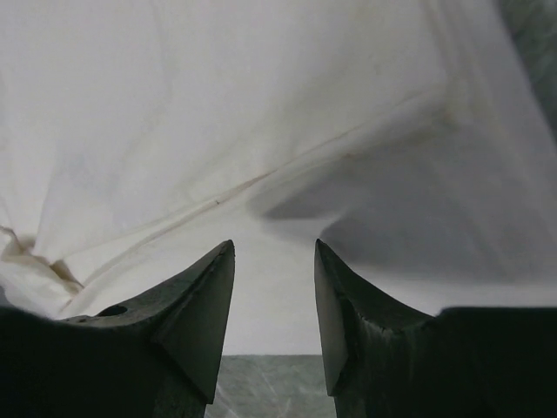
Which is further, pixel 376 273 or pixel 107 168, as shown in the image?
pixel 107 168

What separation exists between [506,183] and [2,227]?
1.394 ft

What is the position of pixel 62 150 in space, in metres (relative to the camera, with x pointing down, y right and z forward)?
(-0.037, -0.145, 0.219)

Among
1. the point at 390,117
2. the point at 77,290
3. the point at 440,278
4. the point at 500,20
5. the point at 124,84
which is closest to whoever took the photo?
the point at 500,20

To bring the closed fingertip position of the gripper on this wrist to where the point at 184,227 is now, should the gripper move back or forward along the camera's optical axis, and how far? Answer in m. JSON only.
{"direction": "forward", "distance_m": 0.051}

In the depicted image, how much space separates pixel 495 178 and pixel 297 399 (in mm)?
230

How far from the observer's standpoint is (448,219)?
12.0 cm

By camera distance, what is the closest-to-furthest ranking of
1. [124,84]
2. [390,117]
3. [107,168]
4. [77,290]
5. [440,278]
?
[390,117], [440,278], [124,84], [107,168], [77,290]

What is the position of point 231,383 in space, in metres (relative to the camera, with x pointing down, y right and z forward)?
(0.161, -0.049, 0.311)

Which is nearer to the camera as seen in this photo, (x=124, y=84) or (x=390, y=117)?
(x=390, y=117)

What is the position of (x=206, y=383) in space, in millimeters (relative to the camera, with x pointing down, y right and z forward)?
(52, -23, 100)

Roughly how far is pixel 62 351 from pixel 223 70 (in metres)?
0.111

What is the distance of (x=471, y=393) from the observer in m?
0.030

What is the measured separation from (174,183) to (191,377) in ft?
0.381

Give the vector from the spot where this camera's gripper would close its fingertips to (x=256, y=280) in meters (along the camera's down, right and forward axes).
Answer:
(0.024, -0.012, 0.048)

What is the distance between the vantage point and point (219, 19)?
118 millimetres

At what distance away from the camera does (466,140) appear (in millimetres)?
102

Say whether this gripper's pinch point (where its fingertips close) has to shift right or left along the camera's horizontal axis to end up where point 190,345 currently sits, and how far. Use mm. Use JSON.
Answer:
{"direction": "left", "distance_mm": 18}

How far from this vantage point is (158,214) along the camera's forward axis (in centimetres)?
20.6

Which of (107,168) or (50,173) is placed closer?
(107,168)

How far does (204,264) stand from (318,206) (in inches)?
2.14

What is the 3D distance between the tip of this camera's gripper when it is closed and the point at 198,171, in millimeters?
54

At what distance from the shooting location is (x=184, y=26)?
0.126 meters

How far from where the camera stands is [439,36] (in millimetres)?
91

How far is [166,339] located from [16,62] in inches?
8.07

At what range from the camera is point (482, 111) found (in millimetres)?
96

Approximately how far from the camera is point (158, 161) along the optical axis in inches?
6.96
